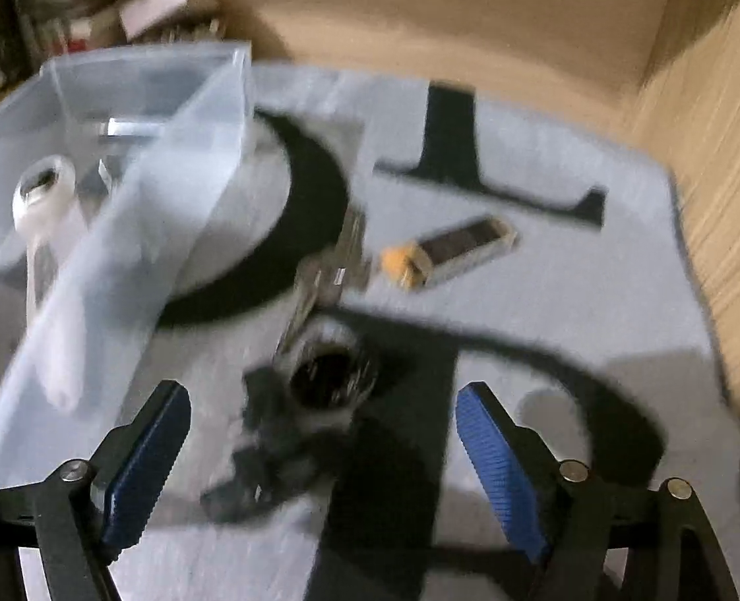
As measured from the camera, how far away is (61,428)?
10.2 centimetres

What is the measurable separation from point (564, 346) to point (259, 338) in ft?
0.489

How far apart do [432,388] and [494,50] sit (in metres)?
0.326

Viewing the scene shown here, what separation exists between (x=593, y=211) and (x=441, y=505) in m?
0.225

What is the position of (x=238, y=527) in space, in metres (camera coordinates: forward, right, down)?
(0.127, -0.046, 0.084)

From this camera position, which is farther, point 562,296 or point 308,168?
point 308,168

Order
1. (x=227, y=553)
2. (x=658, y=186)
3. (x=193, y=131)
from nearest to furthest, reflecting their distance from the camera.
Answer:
(x=227, y=553)
(x=193, y=131)
(x=658, y=186)

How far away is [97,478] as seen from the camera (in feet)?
0.202

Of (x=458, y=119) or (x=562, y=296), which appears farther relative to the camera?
(x=458, y=119)

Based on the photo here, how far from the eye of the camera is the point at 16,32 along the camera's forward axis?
190mm

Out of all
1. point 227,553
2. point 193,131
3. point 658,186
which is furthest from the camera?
point 658,186

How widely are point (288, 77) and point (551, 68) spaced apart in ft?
0.827

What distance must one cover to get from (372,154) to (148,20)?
0.244 meters

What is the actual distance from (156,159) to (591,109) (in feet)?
1.321

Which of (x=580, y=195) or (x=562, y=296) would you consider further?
(x=580, y=195)

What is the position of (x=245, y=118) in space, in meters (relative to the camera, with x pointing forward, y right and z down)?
(0.231, -0.077, -0.116)

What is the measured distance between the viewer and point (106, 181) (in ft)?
0.726

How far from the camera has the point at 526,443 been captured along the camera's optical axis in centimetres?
8.5

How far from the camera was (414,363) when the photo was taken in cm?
17.7

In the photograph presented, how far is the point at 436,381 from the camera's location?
173 millimetres

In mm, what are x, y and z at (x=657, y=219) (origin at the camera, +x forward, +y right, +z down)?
(252, 224, -58)

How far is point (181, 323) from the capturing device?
0.174 metres

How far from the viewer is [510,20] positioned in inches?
11.62
